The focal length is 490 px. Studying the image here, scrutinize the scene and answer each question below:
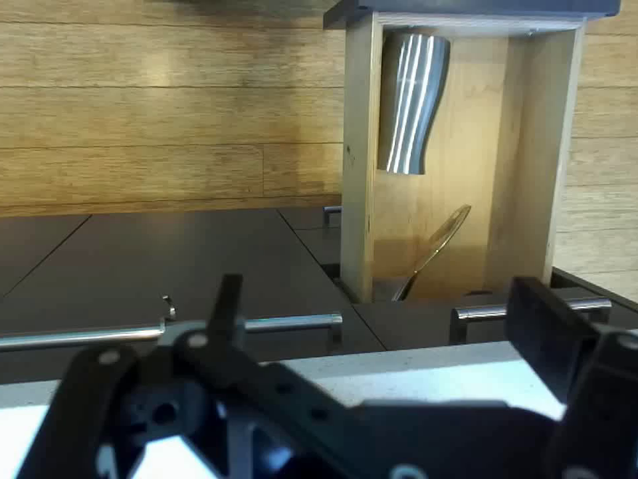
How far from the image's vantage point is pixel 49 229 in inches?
41.02

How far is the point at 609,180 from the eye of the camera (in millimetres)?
1463

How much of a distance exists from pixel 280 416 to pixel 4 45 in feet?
4.400

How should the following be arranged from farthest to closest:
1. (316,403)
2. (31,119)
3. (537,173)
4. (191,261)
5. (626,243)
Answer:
(626,243) → (31,119) → (191,261) → (537,173) → (316,403)

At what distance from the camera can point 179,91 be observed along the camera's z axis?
3.970 ft

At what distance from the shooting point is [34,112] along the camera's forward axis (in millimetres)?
1150

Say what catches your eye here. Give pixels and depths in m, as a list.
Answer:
- drawer (559,132): 0.665 m

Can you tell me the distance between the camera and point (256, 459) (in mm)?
100

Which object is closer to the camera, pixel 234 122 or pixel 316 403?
pixel 316 403

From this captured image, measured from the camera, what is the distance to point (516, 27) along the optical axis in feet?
2.076

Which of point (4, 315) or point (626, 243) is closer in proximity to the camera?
point (4, 315)

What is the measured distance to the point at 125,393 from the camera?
0.321ft

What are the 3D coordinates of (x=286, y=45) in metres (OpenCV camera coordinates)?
(-0.085, -0.491, 1.237)

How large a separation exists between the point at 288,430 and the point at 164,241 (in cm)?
89.2

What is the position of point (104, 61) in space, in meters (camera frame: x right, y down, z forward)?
(-0.522, -0.433, 1.154)

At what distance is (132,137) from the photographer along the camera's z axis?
1213mm

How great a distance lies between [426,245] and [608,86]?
0.981m

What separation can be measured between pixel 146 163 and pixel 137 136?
0.234 ft
